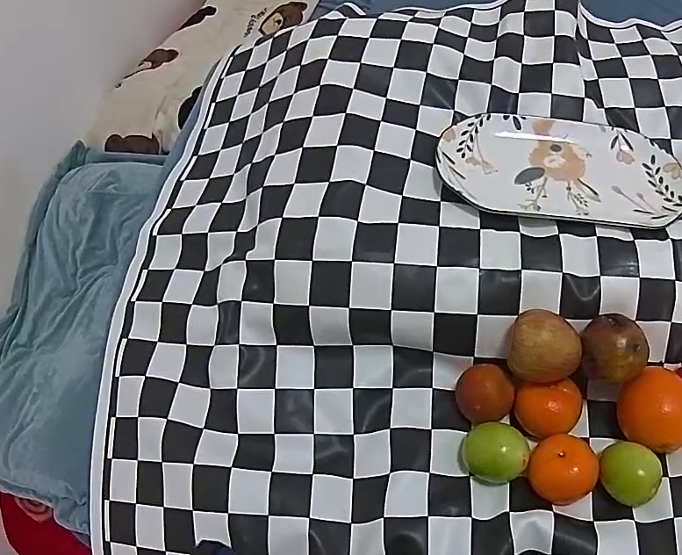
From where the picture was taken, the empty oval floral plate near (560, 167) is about 0.556 meters away.
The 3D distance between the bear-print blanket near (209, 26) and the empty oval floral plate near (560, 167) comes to 1.171 meters.
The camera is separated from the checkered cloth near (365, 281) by 0.495 meters.
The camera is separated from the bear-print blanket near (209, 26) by 1.363 meters.
